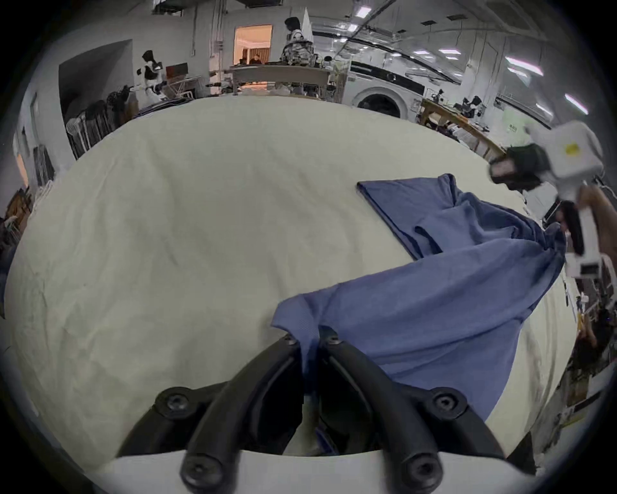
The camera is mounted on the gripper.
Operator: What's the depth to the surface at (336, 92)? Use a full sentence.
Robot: The surface at (336, 92) is at a depth of 102.9 centimetres.
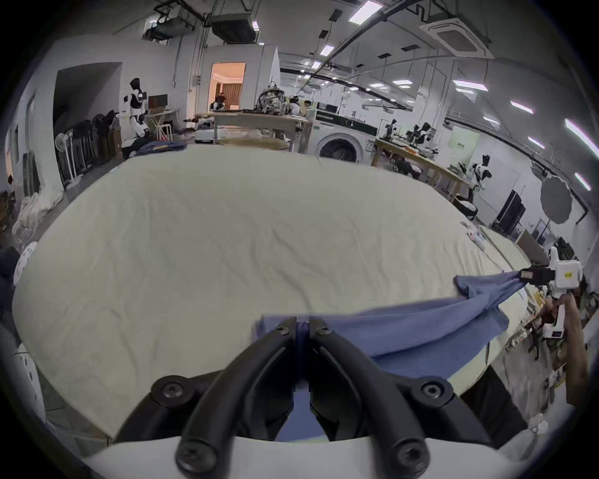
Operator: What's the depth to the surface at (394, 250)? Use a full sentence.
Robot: The surface at (394, 250) is at a depth of 39.2 centimetres.
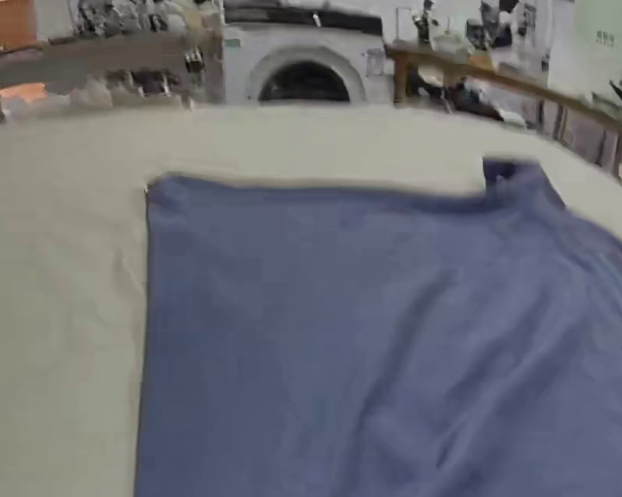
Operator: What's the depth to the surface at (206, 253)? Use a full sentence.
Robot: The surface at (206, 253) is at a depth of 44.6 centimetres.
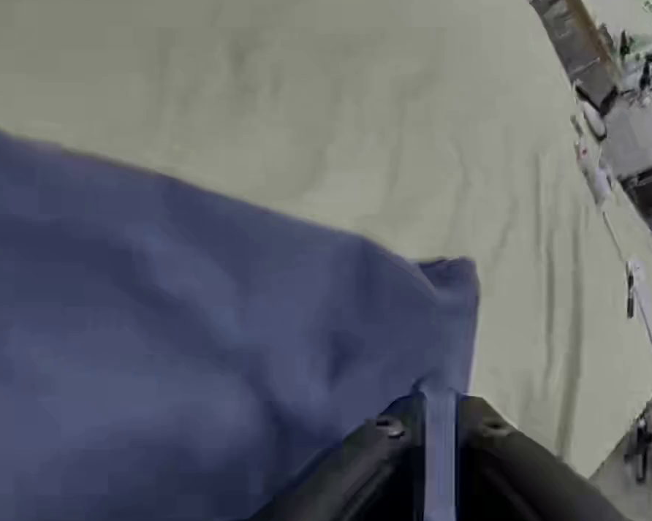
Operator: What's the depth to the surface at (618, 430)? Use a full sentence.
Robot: The surface at (618, 430) is at a depth of 39.2 centimetres.
